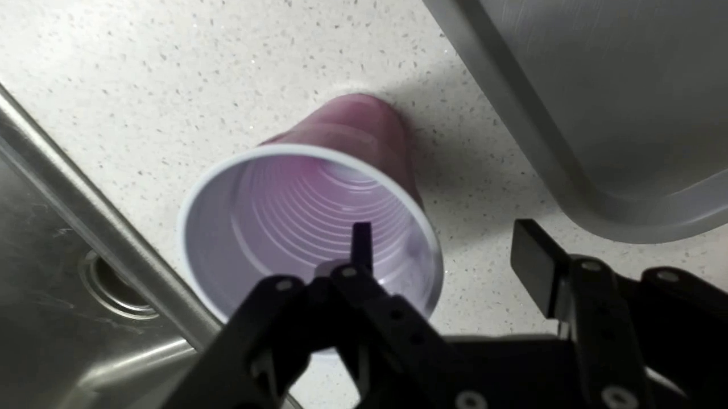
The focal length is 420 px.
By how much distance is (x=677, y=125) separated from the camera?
215 mm

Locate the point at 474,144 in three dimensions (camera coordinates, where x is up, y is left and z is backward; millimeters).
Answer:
(32, -61, -237)

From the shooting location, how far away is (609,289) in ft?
0.337

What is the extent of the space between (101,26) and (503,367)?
10.36 inches

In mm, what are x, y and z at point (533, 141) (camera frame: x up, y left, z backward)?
(30, -85, -213)

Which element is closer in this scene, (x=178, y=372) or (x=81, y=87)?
(x=81, y=87)

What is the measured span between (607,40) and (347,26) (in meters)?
0.127

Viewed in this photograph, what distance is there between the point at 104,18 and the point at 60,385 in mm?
565

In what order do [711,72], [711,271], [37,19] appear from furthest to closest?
1. [711,271]
2. [37,19]
3. [711,72]

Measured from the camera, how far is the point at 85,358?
0.584 meters

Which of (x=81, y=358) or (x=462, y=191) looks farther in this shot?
(x=81, y=358)

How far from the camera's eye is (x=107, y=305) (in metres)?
0.552

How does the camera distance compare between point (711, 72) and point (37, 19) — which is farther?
point (37, 19)

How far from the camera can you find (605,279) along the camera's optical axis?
4.27 inches

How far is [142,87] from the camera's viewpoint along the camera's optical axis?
246 millimetres

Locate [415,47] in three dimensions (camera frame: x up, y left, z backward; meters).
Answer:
(0.079, -0.025, -0.215)

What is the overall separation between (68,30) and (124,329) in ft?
1.501

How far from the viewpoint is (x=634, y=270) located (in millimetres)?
264

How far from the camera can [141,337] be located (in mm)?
560

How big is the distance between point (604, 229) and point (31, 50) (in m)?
0.346

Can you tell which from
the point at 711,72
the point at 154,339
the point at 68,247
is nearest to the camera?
the point at 711,72

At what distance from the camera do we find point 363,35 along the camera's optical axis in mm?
216

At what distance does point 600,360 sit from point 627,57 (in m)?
0.180
